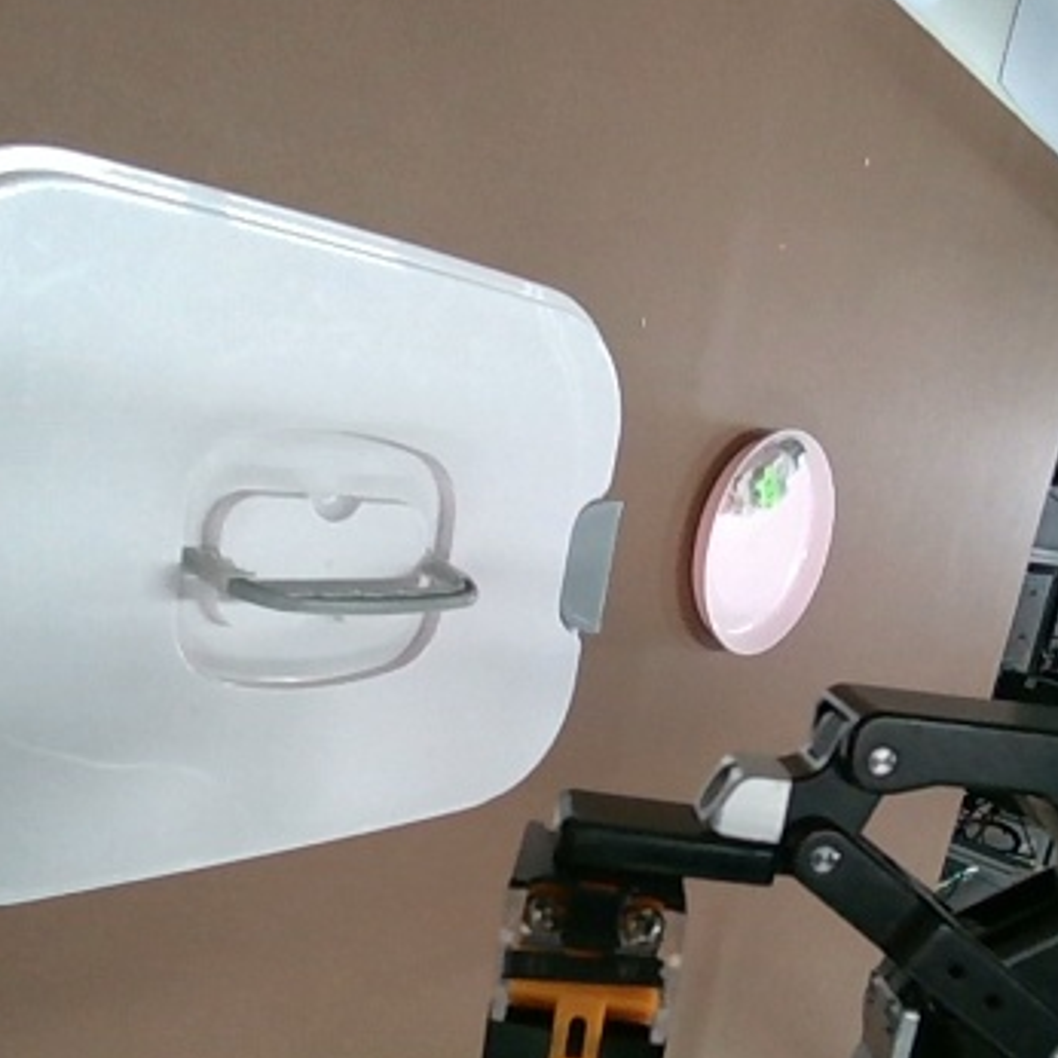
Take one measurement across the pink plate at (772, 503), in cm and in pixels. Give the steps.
Physical size ≈ 18.0 cm
Edge pixels: (745, 651), (781, 431)
Size in the image = √((781 - 745)² + (651 - 431)²) = 223 px
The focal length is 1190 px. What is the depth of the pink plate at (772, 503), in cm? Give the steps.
Distance = focal length · physical size / size in the image = 1190 · 18.0 / 223 = 96.1 cm
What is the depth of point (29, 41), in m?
0.45
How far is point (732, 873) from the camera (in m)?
0.22
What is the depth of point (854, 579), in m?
1.12
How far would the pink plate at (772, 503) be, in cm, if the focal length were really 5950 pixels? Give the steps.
Distance = focal length · physical size / size in the image = 5950 · 18.0 / 223 = 480.3 cm
